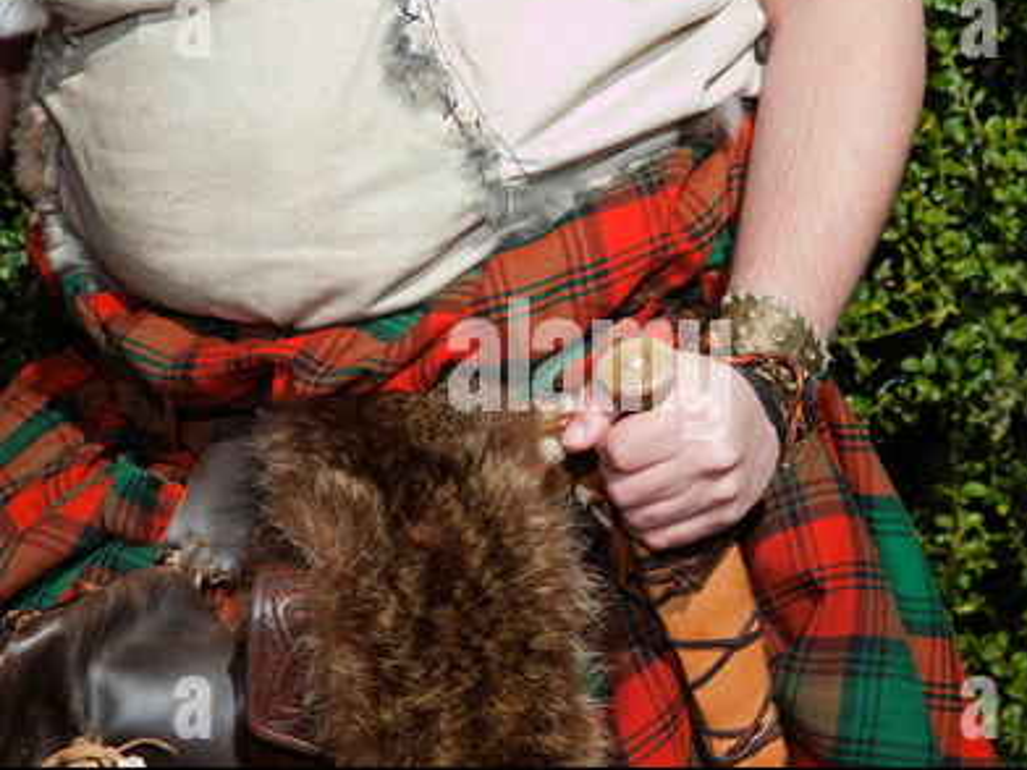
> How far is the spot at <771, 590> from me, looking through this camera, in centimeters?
88.2
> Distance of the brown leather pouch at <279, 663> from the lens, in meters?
0.789
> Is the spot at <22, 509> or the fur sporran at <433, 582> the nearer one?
fur sporran at <433, 582>
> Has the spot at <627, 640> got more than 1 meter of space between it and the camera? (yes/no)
No
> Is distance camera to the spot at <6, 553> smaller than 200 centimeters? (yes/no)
Yes
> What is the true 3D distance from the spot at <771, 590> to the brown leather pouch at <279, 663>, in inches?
10.9
